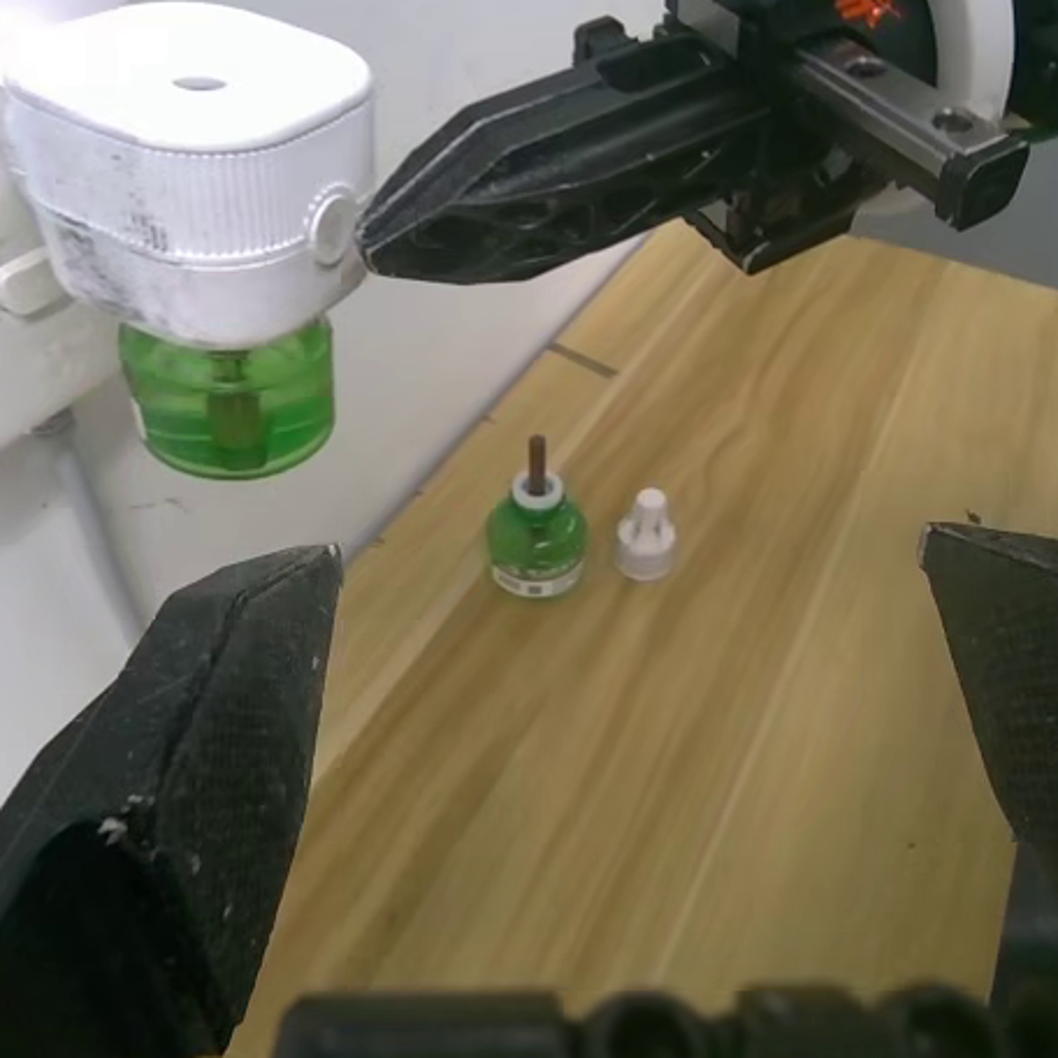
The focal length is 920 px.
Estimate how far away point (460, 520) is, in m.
0.43
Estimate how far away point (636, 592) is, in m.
0.41
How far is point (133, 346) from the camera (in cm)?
18.3
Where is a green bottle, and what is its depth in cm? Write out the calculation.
Position in the image: (534, 530)
Endpoints: (537, 437), (537, 597)
Apparent size = 597 - 437 = 160 px
Real size ~ 6.8 cm
Depth = focal length * real size / apparent size = 920 * 6.8 / 160 = 39.1 cm
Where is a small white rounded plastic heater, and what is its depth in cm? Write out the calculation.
Position in the image: (643, 537)
Endpoints: (617, 532), (675, 537)
Apparent size = sqrt((675 - 617)**2 + (537 - 532)**2) = 58 px
Real size ~ 2.5 cm
Depth = focal length * real size / apparent size = 920 * 2.5 / 58 = 39.7 cm
